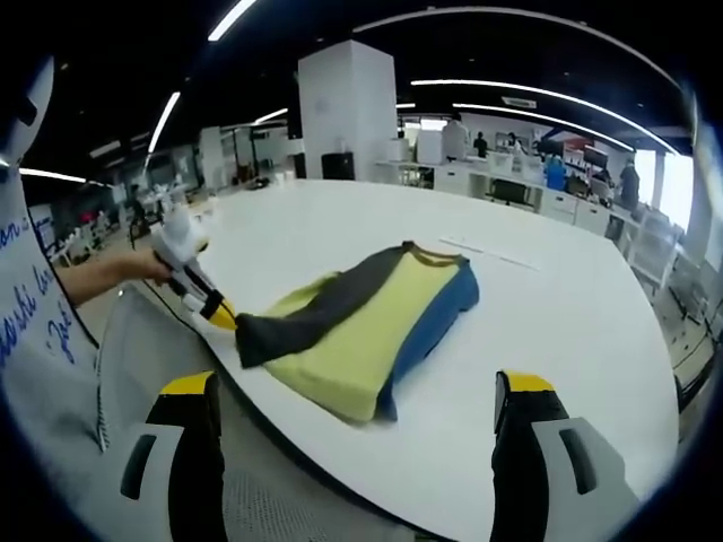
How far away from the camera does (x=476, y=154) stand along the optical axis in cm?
502.9

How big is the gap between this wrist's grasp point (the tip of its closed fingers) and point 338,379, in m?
0.144

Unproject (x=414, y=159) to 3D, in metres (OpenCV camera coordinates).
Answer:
(0.670, -1.310, 2.530)

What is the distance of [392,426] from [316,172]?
3545 mm

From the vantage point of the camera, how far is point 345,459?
0.188 metres

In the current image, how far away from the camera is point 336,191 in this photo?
4.038ft

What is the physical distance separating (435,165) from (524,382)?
8.502ft

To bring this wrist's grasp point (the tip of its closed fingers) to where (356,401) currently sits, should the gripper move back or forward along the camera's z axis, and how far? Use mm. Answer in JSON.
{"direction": "forward", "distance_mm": 100}

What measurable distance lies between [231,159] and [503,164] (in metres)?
6.493

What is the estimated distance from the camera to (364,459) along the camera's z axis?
18.7 cm

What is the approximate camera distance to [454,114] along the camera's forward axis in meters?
5.078

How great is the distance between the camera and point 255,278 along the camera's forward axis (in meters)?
0.502

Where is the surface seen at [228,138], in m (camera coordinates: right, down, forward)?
(-3.559, -3.712, 5.205)

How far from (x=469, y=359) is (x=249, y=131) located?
7180 millimetres

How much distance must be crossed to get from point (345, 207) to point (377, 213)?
166 mm

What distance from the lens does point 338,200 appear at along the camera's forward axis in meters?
1.049

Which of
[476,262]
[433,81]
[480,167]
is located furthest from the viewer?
[433,81]

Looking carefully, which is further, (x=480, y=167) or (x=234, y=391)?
(x=480, y=167)

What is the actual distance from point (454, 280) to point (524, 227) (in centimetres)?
54.9

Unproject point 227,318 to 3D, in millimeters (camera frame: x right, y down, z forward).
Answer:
(-193, 71, 316)

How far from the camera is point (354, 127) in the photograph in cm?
261.5

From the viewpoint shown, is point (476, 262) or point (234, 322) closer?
point (234, 322)

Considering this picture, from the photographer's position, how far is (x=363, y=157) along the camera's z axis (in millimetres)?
2838

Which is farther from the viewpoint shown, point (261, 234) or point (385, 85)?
point (385, 85)

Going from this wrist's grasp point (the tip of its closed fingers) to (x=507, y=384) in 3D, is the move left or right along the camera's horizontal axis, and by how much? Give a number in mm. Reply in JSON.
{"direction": "right", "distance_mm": 58}

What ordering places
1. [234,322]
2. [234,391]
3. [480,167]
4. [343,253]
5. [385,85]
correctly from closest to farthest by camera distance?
[234,391], [234,322], [343,253], [480,167], [385,85]

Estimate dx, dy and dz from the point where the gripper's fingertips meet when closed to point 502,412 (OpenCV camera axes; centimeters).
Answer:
(5.1, 0.5, -5.3)
